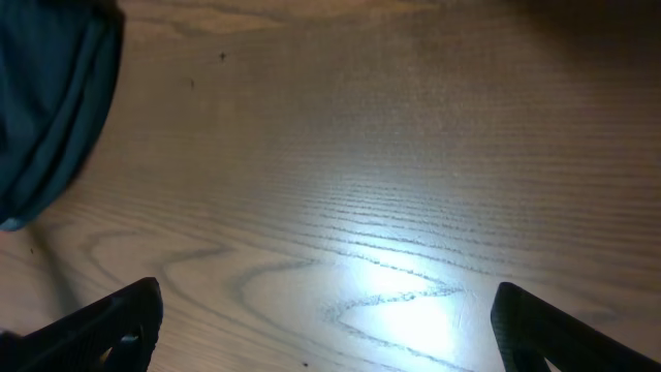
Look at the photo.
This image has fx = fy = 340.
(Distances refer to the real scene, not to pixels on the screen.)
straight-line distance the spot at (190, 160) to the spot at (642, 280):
13.0 inches
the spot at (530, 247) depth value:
8.2 inches
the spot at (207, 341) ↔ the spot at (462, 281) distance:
10.1 inches
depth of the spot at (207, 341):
13.3 inches
